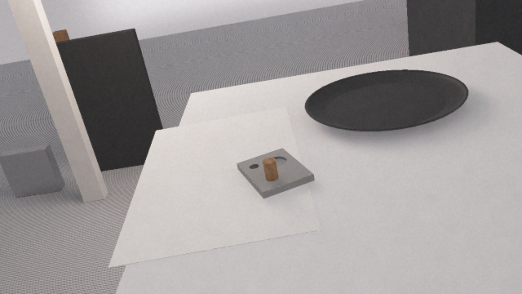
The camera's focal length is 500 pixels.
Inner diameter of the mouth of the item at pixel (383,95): 27 centimetres
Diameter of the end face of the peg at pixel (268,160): 2 centimetres
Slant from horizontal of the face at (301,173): 1 degree
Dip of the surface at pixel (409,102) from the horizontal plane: 0 degrees
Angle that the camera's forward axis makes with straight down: 65 degrees
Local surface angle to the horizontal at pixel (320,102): 20 degrees
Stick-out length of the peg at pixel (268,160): 3 centimetres
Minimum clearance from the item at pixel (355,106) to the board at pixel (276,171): 9 centimetres
